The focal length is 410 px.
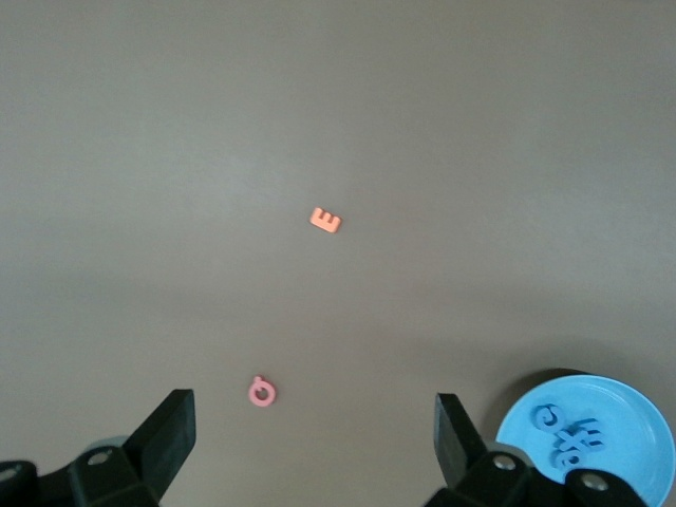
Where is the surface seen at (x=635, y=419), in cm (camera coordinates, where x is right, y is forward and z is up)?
(34.1, 47.1, -18.8)

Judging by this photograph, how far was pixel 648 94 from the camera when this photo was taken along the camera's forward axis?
0.457 meters

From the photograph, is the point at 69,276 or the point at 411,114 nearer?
the point at 411,114

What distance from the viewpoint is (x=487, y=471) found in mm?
101

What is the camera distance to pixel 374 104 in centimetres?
48.4

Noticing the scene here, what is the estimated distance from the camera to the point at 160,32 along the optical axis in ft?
1.645

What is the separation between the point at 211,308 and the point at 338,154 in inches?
9.82

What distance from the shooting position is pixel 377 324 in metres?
0.501

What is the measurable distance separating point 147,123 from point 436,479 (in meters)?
0.574

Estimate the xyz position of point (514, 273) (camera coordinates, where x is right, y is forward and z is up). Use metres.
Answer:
(0.205, 0.483, -0.018)

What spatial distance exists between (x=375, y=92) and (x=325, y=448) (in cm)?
44.3

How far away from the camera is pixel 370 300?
0.500 m

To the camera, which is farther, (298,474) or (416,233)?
(298,474)

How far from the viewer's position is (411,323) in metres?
0.497

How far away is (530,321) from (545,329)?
1.9cm

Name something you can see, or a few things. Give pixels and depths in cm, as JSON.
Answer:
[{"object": "blue plate", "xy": [634, 407], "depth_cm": 46.7}]

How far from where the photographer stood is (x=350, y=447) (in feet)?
1.687
